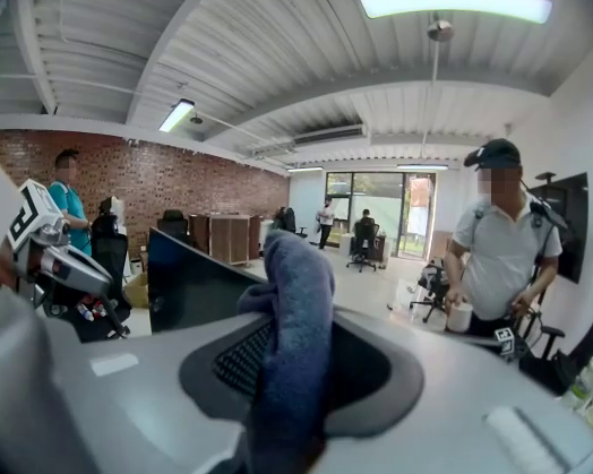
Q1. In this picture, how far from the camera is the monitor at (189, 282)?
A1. 23 cm

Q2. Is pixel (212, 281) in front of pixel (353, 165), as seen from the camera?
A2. Yep

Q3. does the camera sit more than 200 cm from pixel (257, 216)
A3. Yep

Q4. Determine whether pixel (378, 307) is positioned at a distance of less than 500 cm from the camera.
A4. Yep

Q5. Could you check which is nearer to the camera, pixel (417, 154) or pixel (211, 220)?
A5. Pixel (211, 220)

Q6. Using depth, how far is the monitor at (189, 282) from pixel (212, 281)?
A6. 7 cm

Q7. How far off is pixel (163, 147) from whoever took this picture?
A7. 264 cm

